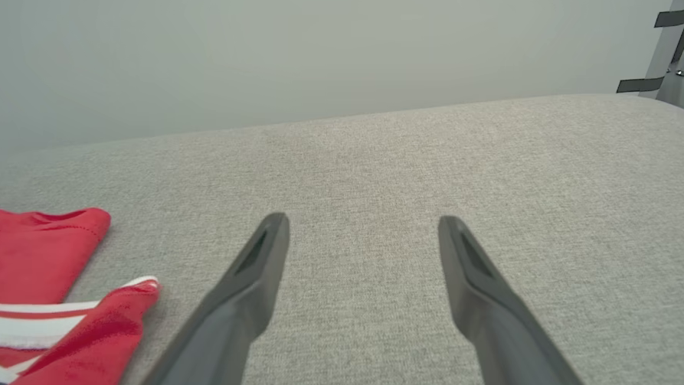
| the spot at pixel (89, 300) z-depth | 0.187m. |
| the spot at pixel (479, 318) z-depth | 0.080m. |
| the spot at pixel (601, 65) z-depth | 0.483m. |
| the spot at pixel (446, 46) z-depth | 0.473m. |
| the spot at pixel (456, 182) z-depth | 0.240m. |
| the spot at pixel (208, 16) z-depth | 0.464m. |
